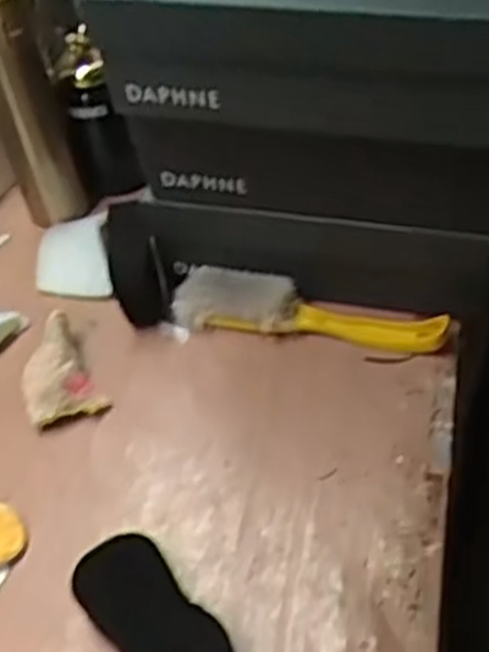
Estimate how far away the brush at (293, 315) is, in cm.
74.1
